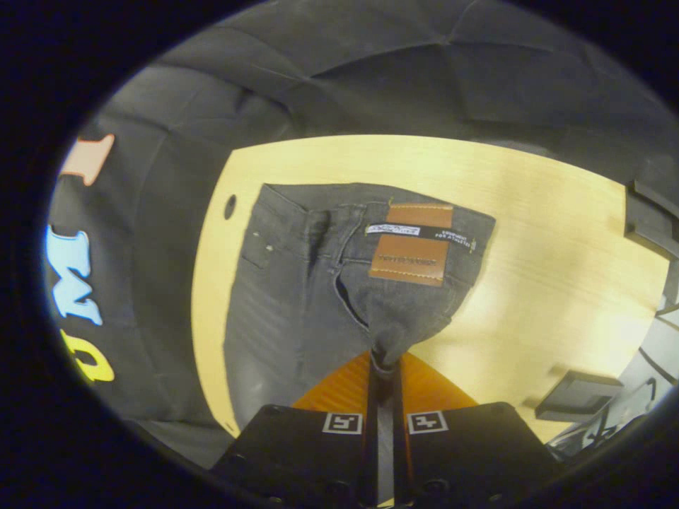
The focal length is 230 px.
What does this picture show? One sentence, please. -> Seen through a round wide-angle lens, a black gripper with orange parts holds the fabric of dark grey jeans on a pale wooden table, with dark cloth and colorful letters in the background.
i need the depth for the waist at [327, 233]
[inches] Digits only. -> 8.6
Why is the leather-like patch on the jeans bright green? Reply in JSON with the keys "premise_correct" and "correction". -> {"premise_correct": false, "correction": "The patch on the jeans is brown, not bright green."}
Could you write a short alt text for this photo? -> A robotic gripper pinches a pair of dark jeans lying on a light wooden table.
